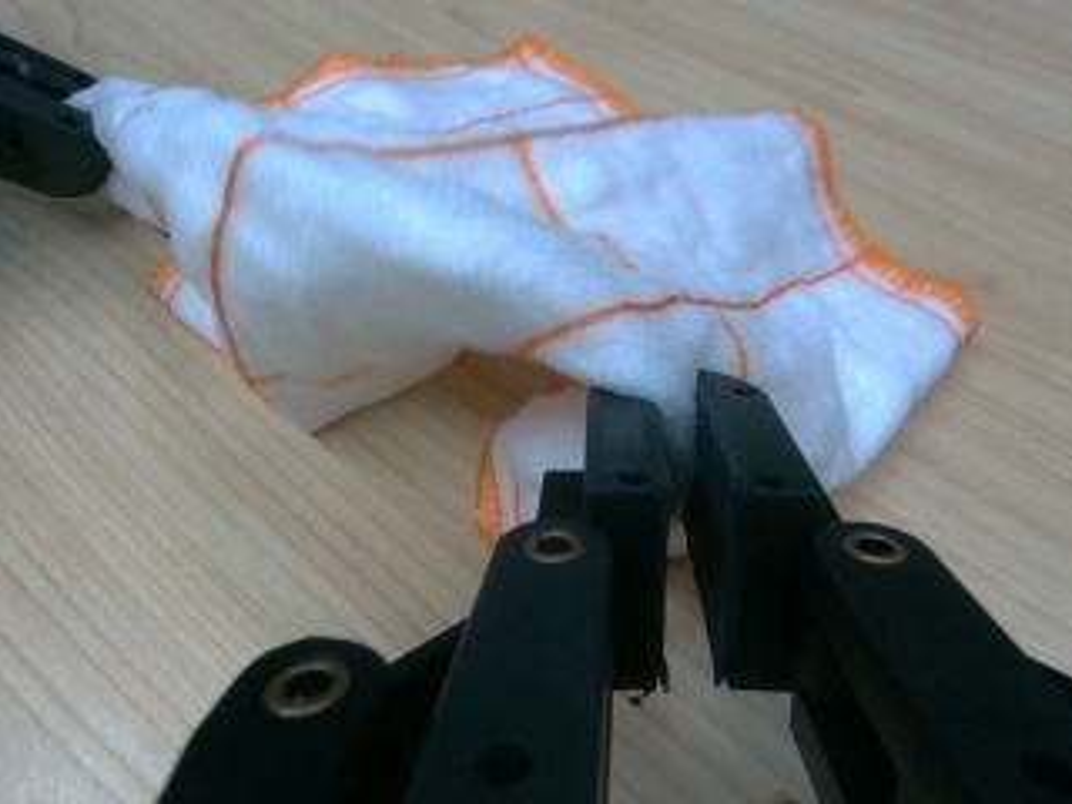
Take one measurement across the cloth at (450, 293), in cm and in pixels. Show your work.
Actual size ≈ 17.7 cm
Edges: (183, 319), (884, 252)
Size in pixels = √((884 − 183)² + (319 − 252)²) = 704 px
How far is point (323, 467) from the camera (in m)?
0.155
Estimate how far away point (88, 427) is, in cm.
15.9
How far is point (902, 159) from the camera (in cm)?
22.9
